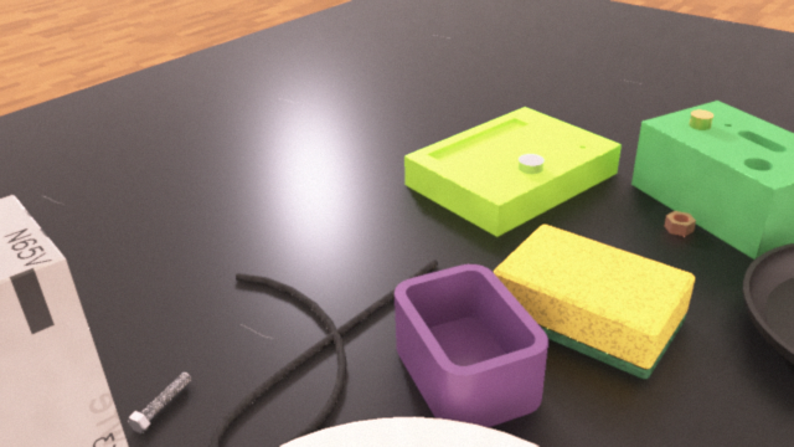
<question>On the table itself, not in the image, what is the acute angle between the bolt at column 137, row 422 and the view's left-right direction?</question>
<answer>63 deg.</answer>
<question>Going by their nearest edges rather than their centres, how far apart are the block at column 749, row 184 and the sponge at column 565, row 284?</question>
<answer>0.08 meters.</answer>
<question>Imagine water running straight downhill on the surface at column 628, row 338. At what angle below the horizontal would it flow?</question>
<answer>90 deg.</answer>
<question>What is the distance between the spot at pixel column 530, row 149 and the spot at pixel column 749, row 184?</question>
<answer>0.15 meters.</answer>
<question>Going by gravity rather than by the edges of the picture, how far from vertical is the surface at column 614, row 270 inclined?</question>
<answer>90 deg.</answer>
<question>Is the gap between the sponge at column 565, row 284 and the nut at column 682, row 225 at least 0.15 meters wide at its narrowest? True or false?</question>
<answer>False.</answer>
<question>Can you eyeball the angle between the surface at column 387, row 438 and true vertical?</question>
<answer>69 deg.</answer>
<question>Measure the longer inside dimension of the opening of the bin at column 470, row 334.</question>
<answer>0.07 meters.</answer>
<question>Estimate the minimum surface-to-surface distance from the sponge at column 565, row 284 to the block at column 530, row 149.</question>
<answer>0.04 meters.</answer>
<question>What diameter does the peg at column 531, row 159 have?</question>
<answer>0.02 meters.</answer>
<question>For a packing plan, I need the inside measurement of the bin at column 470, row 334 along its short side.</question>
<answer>0.04 meters.</answer>
